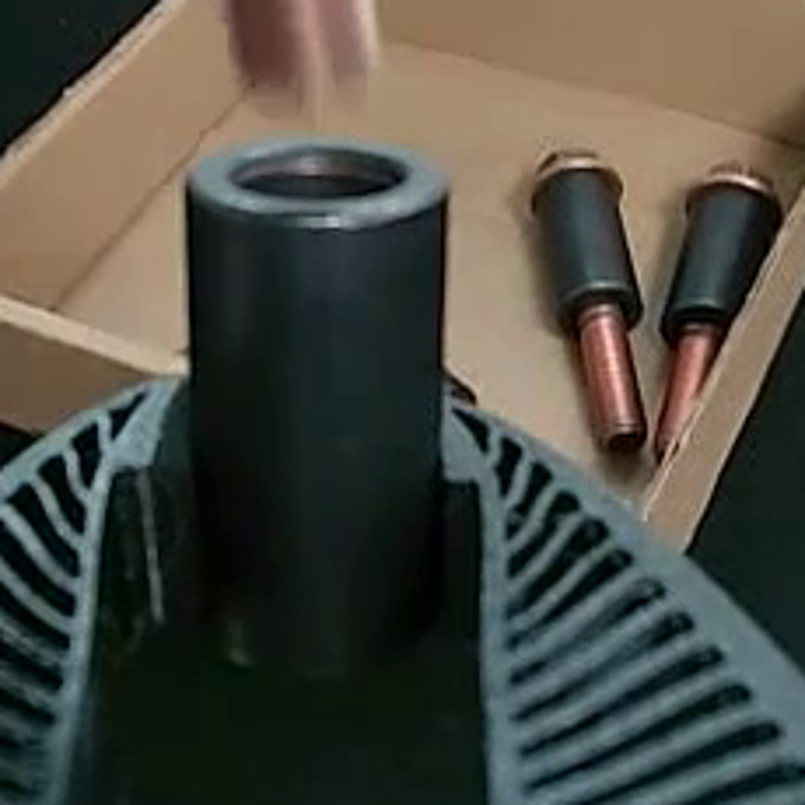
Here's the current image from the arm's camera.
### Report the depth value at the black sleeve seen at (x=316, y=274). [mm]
111 mm

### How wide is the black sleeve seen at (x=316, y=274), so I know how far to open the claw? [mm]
19 mm

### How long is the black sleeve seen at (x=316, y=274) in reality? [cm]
4 cm

